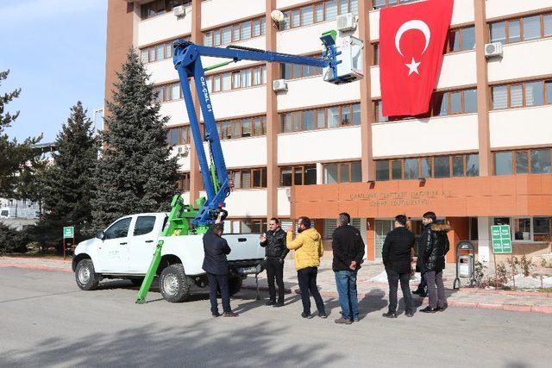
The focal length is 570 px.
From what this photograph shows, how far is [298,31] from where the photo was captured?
3152 centimetres

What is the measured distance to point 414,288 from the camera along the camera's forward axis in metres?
14.3

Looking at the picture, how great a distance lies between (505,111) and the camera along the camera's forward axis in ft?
84.4

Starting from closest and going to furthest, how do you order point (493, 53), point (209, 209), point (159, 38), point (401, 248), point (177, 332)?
point (177, 332) < point (401, 248) < point (209, 209) < point (493, 53) < point (159, 38)

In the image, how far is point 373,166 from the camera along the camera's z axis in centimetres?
2864

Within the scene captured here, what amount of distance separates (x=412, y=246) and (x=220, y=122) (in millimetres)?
25534

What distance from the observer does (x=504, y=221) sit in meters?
26.1

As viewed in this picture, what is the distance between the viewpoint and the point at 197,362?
6684mm

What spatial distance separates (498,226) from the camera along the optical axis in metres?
14.5

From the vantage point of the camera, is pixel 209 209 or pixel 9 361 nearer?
pixel 9 361

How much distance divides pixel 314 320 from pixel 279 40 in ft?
81.0

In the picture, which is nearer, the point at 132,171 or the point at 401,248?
the point at 401,248

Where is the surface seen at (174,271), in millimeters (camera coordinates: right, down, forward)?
(-2139, 1838, 12008)

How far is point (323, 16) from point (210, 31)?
8003 mm

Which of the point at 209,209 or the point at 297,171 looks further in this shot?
the point at 297,171

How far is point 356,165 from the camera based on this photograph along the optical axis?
2942cm

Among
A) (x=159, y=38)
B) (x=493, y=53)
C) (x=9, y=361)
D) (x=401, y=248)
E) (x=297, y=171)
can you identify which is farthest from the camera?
(x=159, y=38)

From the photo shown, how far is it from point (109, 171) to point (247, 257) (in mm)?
16280

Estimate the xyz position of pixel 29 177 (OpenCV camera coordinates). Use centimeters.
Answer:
(-1340, -38, 3097)

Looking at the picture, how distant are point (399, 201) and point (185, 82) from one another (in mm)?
15533

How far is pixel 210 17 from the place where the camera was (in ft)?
115

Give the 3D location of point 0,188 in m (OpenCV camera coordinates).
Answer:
(-14.63, 0.23, 30.20)

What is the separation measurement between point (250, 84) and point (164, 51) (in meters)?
7.78
